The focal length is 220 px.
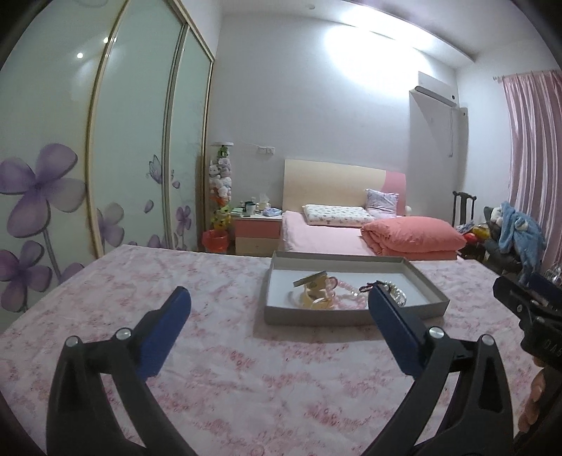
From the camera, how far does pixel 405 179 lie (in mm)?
2226

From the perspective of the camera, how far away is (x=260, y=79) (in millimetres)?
1967

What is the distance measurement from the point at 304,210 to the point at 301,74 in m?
1.549

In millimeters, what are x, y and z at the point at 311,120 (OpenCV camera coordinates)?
(331, -1173, 2114)

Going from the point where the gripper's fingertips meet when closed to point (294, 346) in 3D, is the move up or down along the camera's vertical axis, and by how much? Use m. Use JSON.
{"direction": "down", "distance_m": 0.119}

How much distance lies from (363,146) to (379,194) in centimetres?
58.0

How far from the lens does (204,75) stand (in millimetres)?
1745

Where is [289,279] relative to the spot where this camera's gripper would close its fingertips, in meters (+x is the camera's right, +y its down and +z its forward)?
(0.019, 0.066, 0.292)

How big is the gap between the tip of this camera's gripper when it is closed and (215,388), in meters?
0.158

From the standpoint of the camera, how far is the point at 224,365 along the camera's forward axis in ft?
0.691

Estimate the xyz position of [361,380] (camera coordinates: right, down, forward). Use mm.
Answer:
(94, 175, 191)

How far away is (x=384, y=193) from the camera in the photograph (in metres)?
2.229

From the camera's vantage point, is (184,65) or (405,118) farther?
(405,118)

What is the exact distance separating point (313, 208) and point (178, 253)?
171.5 centimetres

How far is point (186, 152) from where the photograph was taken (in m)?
1.698

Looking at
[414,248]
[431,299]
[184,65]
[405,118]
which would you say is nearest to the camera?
[431,299]

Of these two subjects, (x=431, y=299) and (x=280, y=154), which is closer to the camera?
(x=431, y=299)

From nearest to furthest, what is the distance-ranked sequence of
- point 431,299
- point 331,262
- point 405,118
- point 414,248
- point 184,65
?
point 431,299 < point 331,262 < point 414,248 < point 184,65 < point 405,118

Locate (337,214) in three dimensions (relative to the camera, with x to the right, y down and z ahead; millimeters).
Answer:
(528, -129, 1946)

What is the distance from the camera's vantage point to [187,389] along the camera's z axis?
0.165 m

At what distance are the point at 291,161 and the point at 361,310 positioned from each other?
207.5 cm

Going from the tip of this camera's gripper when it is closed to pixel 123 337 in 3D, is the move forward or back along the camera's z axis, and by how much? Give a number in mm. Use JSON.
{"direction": "back", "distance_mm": 74}

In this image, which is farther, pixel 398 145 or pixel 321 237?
pixel 398 145

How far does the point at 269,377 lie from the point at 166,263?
36.2 cm

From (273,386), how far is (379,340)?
0.163 metres

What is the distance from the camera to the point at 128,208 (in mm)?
1003

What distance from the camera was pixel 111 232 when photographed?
2.788 ft
